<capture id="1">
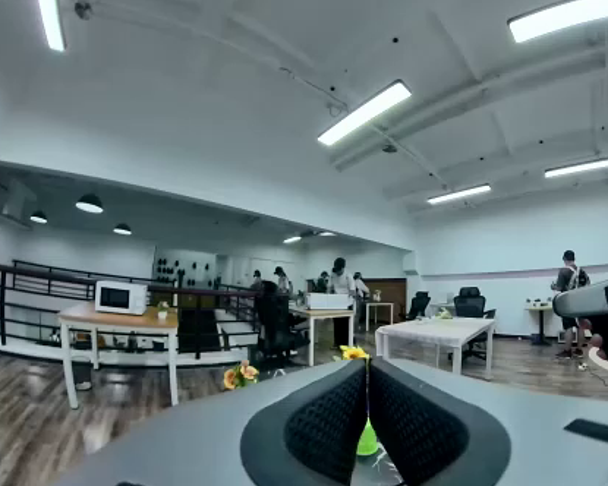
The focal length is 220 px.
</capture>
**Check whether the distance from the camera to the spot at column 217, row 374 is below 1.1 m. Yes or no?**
no

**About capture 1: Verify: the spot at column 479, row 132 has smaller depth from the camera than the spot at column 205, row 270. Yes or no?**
yes

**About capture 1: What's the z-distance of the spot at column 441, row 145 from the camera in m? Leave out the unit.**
3.18

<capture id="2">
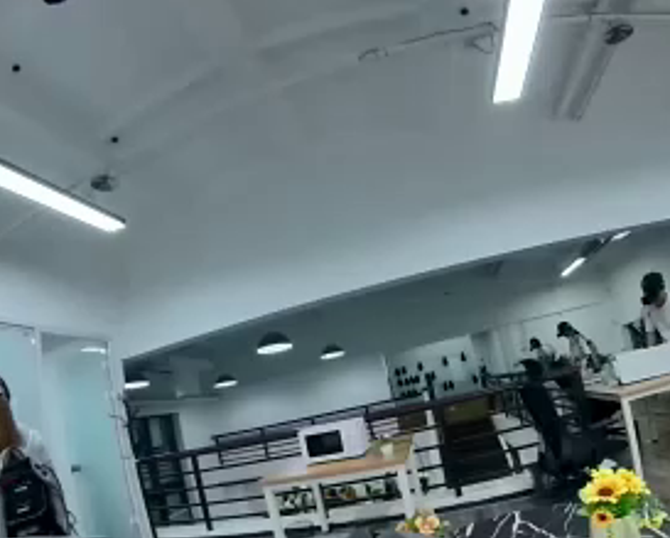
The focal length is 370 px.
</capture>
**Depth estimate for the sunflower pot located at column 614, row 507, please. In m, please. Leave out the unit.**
0.51

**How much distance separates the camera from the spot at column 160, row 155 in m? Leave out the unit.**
3.60

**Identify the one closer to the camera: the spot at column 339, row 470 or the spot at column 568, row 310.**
spot at column 339, row 470

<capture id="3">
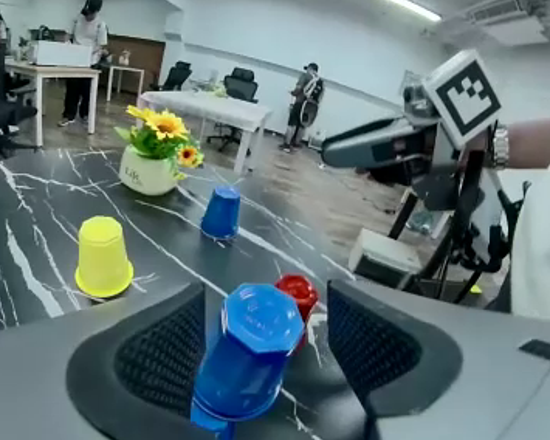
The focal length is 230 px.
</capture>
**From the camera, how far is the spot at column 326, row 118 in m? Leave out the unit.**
4.62

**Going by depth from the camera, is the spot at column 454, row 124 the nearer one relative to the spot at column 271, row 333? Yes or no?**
no

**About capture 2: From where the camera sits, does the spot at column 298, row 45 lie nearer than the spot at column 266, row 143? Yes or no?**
yes

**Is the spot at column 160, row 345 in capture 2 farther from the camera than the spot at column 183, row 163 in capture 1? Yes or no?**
yes

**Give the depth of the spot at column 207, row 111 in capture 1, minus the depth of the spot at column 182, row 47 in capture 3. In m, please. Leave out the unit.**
-0.89

